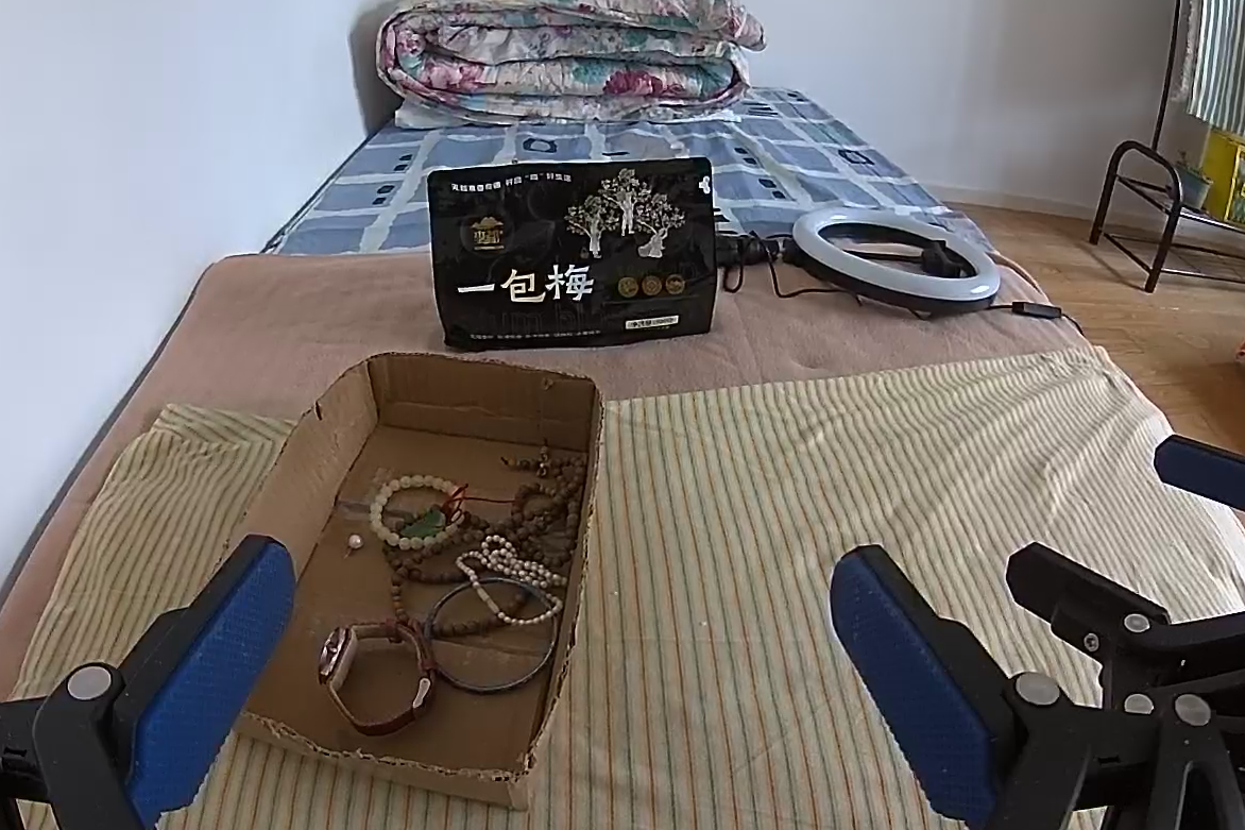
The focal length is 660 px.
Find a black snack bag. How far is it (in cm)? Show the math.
Position in the image: (573, 259)
Opposite edges: (432, 259), (715, 247)
Span in the image = √((715 − 432)² + (259 − 247)²) = 283 px
True span ≈ 23.7 cm
Distance = focal length × true span ÷ span in the image = 660 × 23.7 ÷ 283 = 55.3 cm
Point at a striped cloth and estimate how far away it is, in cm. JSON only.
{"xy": [820, 541], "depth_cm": 37.3}
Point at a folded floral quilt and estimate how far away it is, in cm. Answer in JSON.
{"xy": [570, 47], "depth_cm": 115.2}
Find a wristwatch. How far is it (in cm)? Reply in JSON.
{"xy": [369, 668], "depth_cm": 30.0}
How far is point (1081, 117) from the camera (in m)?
1.55
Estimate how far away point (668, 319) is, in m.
0.56
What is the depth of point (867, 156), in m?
1.11
